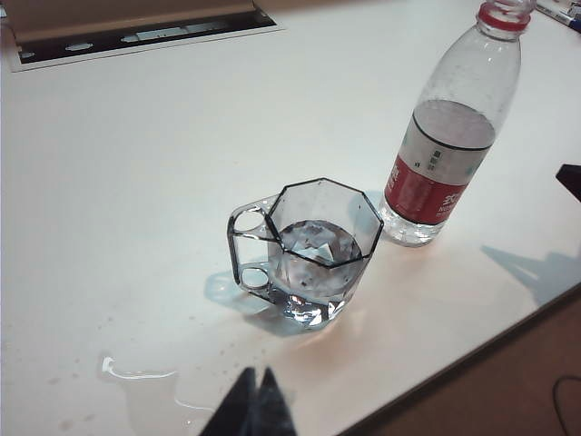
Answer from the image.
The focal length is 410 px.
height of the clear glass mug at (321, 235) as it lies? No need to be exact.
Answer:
100 mm
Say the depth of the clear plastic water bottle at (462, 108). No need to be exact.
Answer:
307 mm
